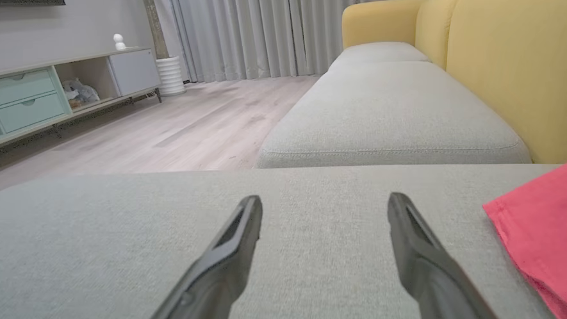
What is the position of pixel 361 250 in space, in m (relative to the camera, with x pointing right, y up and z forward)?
(0.066, -0.078, 0.259)

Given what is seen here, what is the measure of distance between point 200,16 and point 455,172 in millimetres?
3950

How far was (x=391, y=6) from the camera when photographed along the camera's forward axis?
97.99 inches

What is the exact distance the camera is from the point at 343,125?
676 mm

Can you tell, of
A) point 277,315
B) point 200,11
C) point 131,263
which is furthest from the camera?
point 200,11

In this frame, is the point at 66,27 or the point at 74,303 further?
the point at 66,27

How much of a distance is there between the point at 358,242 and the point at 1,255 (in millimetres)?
373

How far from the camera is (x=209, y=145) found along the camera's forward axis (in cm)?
179.8

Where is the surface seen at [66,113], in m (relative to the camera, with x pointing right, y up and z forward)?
(-1.414, 0.296, 2.234)

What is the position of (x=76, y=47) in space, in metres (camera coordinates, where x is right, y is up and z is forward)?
(-1.614, 0.873, 2.692)

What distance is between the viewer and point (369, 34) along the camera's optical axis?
2604 mm

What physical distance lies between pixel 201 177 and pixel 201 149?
4.314 feet

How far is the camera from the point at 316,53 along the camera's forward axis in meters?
3.590

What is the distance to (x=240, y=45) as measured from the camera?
3.793 metres

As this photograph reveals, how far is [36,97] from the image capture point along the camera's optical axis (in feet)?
6.770

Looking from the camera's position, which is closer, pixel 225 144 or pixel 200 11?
pixel 225 144

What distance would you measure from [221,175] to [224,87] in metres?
3.179

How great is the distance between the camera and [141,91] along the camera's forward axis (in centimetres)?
287.5

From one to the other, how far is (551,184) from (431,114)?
0.447 meters

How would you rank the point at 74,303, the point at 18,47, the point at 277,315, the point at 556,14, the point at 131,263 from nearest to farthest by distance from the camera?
the point at 277,315 → the point at 74,303 → the point at 131,263 → the point at 556,14 → the point at 18,47

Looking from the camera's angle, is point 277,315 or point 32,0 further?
point 32,0

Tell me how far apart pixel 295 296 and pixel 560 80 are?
1.932 ft

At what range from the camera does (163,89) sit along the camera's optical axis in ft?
10.946
